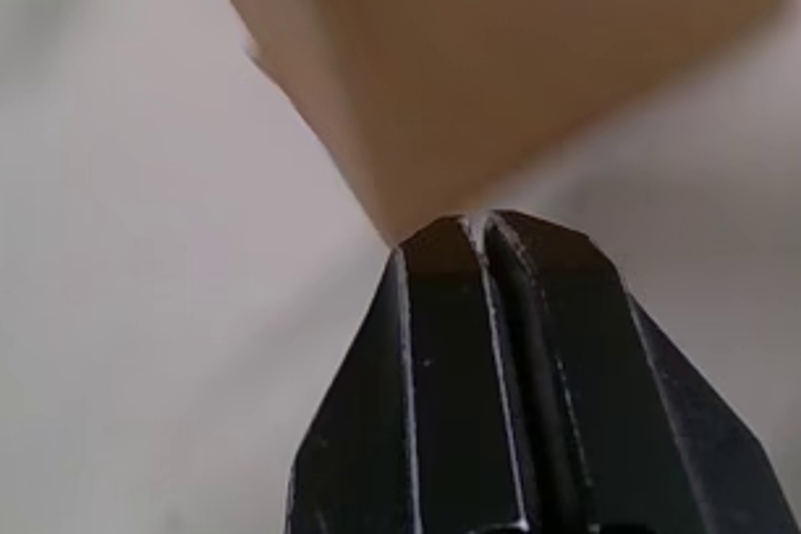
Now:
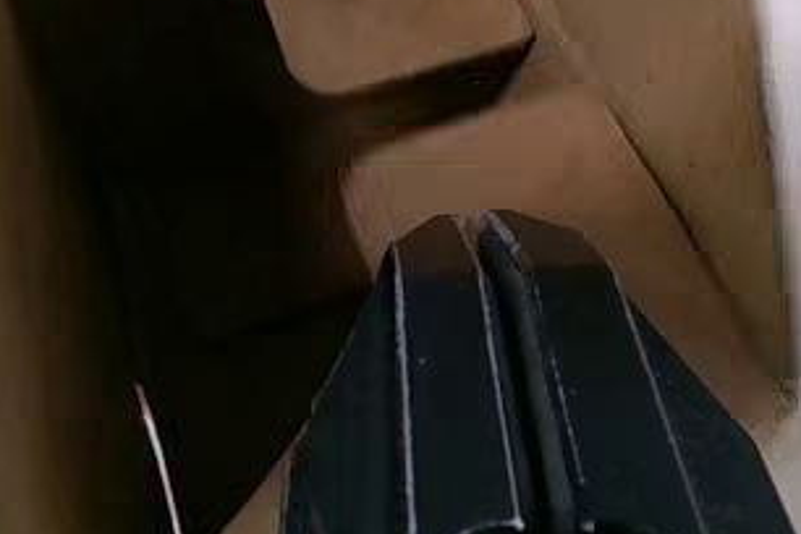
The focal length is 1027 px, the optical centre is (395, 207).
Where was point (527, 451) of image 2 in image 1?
on the gripper
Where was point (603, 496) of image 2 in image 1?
on the gripper
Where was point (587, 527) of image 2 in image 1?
on the gripper
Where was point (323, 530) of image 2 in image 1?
on the gripper
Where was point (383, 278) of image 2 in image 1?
on the gripper
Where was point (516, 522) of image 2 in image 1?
on the gripper
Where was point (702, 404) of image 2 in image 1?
on the gripper
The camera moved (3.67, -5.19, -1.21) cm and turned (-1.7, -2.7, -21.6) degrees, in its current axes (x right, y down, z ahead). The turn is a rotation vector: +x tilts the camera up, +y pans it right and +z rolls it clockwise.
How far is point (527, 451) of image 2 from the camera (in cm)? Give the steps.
Match in image 1: it moves with the camera, so can't triangulate
Estimated depth ≈ 6.5 cm
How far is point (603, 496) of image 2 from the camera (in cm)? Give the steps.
Match in image 1: it moves with the camera, so can't triangulate
Estimated depth ≈ 6.1 cm
